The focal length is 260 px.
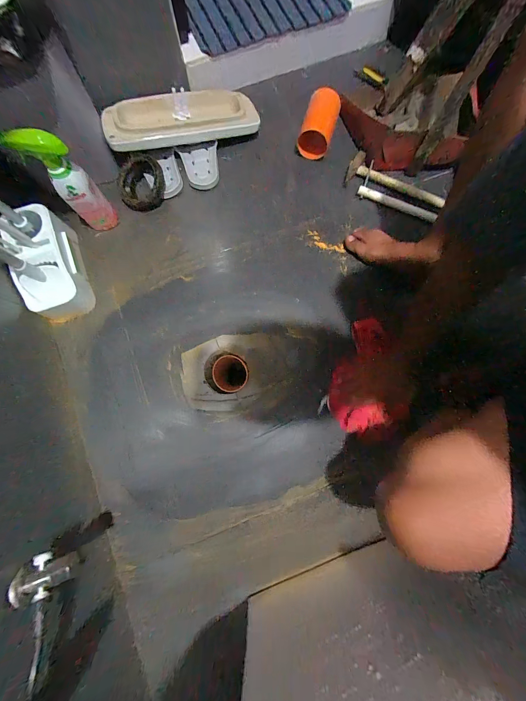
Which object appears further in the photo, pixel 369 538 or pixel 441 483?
pixel 369 538

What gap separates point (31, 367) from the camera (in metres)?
0.53

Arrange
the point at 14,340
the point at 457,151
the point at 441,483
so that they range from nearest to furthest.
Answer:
the point at 441,483 → the point at 14,340 → the point at 457,151

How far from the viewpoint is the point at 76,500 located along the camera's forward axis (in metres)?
0.51

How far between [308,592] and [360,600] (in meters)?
0.10

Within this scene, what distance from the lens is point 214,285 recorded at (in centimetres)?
62.4

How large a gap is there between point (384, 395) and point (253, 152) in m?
0.68

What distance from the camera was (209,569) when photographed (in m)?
0.52

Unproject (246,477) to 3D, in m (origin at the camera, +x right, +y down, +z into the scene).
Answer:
(-0.035, 0.270, 0.565)

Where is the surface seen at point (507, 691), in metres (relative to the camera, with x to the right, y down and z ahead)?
(0.235, 0.327, 0.266)

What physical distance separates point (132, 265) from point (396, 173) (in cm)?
71.7

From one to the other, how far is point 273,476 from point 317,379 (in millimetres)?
230

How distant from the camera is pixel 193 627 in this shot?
1.530 ft

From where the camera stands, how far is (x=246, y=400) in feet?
1.92

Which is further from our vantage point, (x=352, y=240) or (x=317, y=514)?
(x=352, y=240)

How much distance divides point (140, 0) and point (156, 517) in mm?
1040

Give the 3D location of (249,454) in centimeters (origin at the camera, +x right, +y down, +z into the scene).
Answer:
(-2.9, 22.5, 57.2)

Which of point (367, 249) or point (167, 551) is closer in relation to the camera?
point (167, 551)

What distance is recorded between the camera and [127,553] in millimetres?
515

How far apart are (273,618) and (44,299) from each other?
0.72m

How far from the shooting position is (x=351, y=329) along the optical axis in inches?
23.56

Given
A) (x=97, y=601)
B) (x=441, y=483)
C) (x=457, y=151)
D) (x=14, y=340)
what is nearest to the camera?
(x=441, y=483)

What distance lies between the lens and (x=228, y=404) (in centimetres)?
58.2
